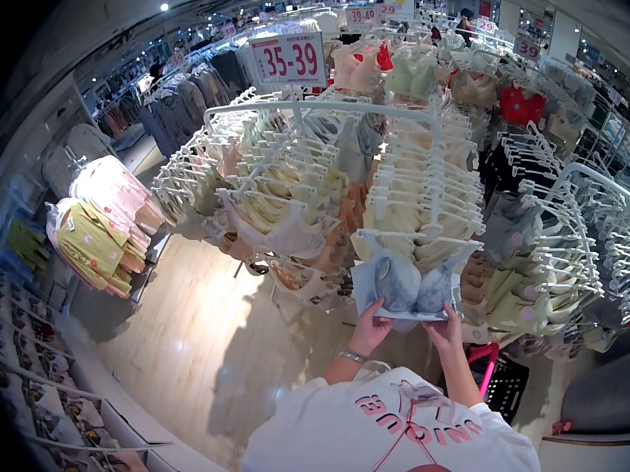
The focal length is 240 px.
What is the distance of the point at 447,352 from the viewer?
0.423 meters

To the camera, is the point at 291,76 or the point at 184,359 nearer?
the point at 291,76

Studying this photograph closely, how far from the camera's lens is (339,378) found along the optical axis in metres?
0.448

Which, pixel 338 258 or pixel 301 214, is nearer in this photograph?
pixel 301 214

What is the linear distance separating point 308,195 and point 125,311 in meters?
2.430

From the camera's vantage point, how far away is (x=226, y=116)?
85.2cm

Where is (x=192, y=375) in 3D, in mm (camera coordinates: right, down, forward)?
(-941, 1006, 1406)

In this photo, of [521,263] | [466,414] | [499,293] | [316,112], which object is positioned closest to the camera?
[466,414]

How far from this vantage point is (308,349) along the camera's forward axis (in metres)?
1.425

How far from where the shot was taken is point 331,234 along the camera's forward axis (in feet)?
2.939

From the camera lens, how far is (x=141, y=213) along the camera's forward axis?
1.755 metres

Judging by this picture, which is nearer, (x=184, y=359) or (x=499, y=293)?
(x=499, y=293)

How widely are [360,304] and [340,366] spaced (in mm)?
151

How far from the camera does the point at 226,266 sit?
1892 millimetres

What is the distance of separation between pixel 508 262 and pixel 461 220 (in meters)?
0.214

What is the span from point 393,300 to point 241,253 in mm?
779

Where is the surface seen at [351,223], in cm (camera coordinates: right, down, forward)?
(15.5, -5.4, 103.9)

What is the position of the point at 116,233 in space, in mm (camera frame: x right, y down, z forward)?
(-1496, -32, 1356)

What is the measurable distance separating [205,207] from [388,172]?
576 mm

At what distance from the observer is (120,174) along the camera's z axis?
55.81 inches

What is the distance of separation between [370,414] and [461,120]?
0.886 meters

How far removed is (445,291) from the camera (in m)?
0.467

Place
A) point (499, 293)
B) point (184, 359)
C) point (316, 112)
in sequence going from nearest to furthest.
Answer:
point (499, 293)
point (316, 112)
point (184, 359)
